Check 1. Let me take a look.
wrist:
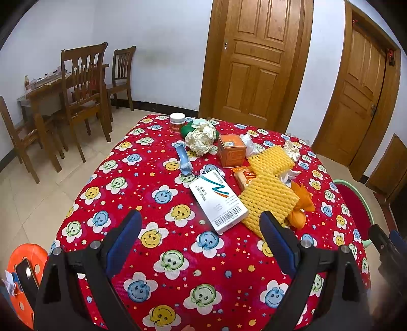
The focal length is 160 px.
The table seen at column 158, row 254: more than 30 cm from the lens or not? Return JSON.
{"result": false}
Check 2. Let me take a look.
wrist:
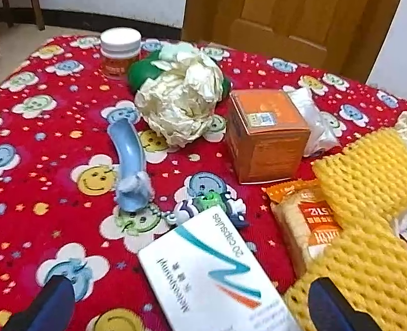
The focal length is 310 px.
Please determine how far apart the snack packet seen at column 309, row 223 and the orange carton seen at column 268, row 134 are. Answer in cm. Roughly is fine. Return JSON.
{"result_cm": 6}
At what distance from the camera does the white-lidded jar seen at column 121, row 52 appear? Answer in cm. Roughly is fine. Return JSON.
{"result_cm": 28}
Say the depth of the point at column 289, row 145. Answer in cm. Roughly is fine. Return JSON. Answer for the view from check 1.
{"result_cm": 33}
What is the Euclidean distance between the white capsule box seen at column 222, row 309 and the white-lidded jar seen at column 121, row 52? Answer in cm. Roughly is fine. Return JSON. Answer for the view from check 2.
{"result_cm": 24}
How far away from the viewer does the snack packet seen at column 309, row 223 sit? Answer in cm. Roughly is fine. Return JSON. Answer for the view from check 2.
{"result_cm": 17}
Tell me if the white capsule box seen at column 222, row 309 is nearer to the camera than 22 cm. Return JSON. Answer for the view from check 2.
{"result": true}
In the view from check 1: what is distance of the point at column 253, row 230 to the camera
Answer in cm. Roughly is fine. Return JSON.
{"result_cm": 19}
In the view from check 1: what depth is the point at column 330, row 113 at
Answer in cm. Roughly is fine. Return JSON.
{"result_cm": 111}
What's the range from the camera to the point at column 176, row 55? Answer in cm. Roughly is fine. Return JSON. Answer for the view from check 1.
{"result_cm": 136}
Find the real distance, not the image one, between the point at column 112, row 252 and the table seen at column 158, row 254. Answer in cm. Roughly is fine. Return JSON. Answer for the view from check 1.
{"result_cm": 12}
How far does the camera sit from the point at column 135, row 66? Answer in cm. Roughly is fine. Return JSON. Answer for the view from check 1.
{"result_cm": 156}
